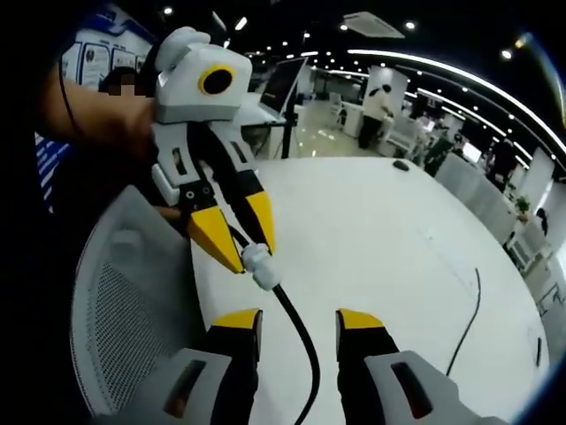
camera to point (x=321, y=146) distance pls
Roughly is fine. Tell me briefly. About 3.27 m from the camera.
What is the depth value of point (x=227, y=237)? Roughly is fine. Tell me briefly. Roughly 0.12 m from the viewpoint.
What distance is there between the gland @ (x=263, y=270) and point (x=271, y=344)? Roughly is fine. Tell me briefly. Straight line: 0.18 m.
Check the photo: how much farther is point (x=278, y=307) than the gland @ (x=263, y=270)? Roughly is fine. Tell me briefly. Looks like 0.16 m.
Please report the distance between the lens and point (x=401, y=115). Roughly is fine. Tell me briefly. Roughly 2.39 m from the viewpoint.
